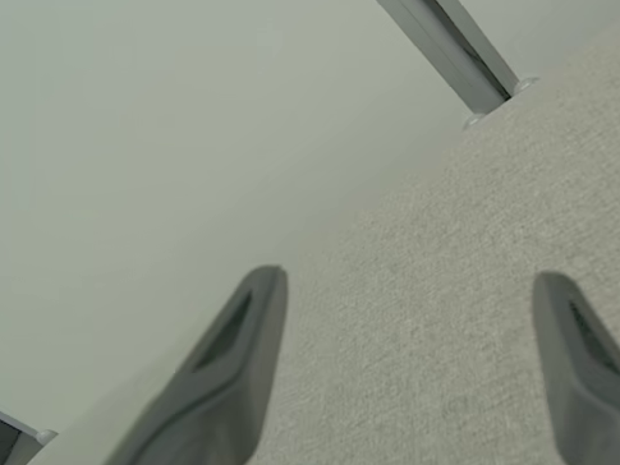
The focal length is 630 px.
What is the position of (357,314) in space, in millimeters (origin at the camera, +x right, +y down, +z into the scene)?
(24, 42, 323)

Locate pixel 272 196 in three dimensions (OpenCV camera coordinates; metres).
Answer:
(-0.044, -0.046, 0.807)

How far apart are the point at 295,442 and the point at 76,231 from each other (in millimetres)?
687

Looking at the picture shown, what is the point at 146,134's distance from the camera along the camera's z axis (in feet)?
2.572

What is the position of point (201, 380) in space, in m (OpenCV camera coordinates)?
(-0.014, 0.019, 0.085)

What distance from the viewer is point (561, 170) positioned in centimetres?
27.1

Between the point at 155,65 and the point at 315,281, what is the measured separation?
42.6cm

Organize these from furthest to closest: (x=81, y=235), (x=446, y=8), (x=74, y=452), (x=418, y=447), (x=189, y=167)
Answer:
(x=81, y=235)
(x=189, y=167)
(x=446, y=8)
(x=74, y=452)
(x=418, y=447)

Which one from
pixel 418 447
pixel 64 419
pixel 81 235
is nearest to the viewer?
pixel 418 447

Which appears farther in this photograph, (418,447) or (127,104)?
(127,104)

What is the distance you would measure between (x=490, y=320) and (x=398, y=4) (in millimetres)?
488

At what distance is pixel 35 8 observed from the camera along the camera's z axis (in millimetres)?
715

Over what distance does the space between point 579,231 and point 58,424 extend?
3.777 ft

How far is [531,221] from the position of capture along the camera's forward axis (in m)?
0.262

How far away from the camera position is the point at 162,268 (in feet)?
2.995

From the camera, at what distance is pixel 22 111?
2.609 feet

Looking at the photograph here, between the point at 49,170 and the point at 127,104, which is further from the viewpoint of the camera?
the point at 49,170

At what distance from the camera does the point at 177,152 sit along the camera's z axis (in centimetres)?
79.2

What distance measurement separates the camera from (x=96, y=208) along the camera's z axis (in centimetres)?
86.5

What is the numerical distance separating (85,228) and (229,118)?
275 mm

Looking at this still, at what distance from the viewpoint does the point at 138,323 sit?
987mm

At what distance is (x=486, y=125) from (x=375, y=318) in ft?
0.488

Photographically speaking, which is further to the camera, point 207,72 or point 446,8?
point 207,72
